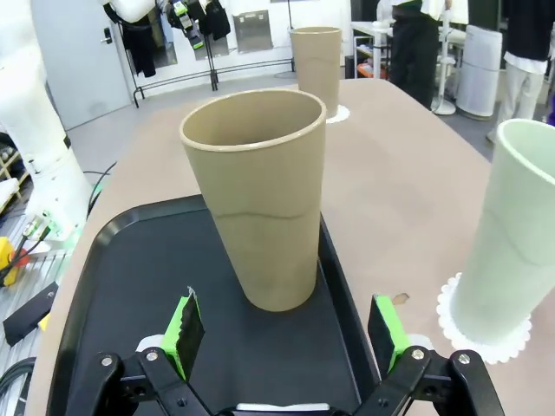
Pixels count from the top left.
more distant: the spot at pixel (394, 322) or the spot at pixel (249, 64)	The spot at pixel (249, 64)
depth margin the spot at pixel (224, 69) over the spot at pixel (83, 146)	2 ft
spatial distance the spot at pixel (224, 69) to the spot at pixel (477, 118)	9 ft
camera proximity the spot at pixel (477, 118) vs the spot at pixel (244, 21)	The spot at pixel (477, 118)
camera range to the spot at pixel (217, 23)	10 ft
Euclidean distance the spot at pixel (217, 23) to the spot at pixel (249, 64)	2 ft
